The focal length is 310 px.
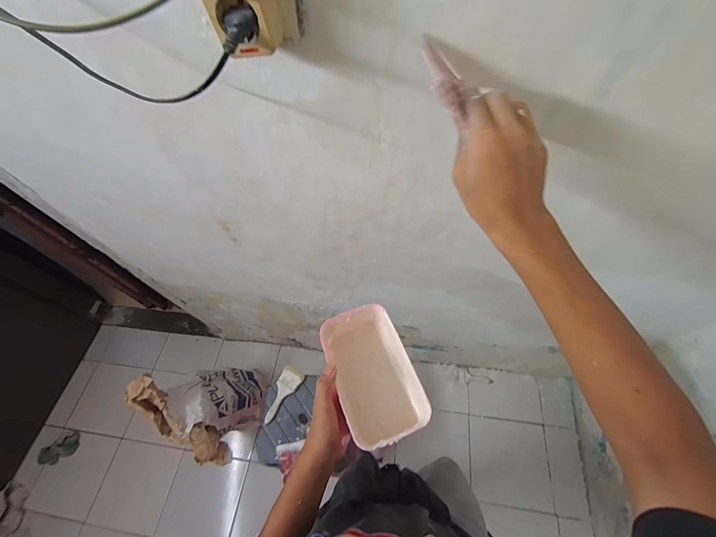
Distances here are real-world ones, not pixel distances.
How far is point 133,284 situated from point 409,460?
150.8 cm

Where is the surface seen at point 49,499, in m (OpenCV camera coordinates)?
(-1.217, 0.914, 1.240)

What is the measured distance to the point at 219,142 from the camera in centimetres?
48.7

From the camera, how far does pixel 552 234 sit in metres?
0.29

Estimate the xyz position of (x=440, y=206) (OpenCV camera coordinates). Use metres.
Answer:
(0.142, -0.106, 0.540)

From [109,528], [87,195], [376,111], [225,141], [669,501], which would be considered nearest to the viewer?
[669,501]

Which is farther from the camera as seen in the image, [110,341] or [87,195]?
[110,341]

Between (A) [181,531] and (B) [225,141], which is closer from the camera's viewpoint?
(B) [225,141]

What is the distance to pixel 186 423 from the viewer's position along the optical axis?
99.0 cm

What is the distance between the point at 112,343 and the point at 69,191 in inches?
47.59

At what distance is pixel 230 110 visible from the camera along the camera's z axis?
426 mm

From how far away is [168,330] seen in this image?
1624 millimetres

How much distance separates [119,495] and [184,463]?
0.821 feet

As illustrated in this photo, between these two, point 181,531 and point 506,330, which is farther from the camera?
point 181,531

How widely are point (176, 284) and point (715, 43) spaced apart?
4.059 feet

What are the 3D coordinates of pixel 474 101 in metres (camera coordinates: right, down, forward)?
(0.106, -0.152, 0.286)

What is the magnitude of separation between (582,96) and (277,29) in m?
0.34

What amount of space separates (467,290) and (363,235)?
1.055 ft

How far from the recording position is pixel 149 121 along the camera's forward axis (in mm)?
460

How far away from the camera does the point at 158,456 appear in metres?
1.33

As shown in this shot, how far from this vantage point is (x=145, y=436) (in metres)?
1.37

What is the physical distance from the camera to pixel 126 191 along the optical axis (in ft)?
2.11

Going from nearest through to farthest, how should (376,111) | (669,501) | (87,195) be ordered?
(669,501) → (376,111) → (87,195)
